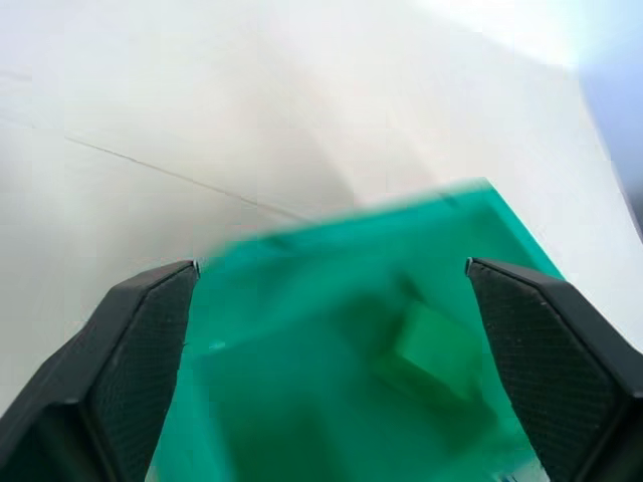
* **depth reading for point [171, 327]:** 8.3 centimetres
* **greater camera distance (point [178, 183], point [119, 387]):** Point [178, 183]
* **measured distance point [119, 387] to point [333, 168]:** 24.3 centimetres
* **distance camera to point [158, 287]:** 7.7 centimetres
